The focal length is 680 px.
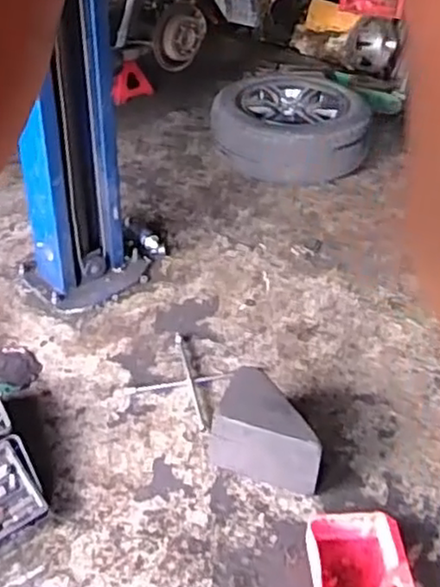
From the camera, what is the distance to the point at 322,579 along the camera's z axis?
158.3 centimetres

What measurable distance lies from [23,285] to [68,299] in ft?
0.637

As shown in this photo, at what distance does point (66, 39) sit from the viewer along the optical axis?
1.917 metres

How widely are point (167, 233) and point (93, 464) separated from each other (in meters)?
1.101

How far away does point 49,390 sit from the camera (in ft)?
6.741

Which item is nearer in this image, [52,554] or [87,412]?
[52,554]

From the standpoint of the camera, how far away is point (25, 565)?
1.652 metres

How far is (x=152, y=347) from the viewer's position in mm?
2209

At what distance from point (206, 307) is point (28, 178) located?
736 mm

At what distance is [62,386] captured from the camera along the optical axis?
2.065 m

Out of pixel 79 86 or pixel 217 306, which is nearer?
pixel 79 86

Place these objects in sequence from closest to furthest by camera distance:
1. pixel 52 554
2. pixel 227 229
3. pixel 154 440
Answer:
pixel 52 554 < pixel 154 440 < pixel 227 229

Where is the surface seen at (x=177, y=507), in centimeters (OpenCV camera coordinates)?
(-10.9, 53.0, 178.2)

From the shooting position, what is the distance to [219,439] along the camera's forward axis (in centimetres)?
180.9

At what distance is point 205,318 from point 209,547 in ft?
2.589

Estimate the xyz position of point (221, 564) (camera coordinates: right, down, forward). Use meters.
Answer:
(0.001, 0.624, 1.670)

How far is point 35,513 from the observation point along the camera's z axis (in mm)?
1712

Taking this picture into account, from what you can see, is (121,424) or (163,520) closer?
(163,520)

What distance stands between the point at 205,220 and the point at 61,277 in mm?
772

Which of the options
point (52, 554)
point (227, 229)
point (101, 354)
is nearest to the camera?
point (52, 554)

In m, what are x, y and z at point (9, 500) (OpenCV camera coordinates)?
(-0.514, 0.500, 1.703)

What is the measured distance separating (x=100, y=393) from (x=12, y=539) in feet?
1.627

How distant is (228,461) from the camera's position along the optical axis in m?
1.851
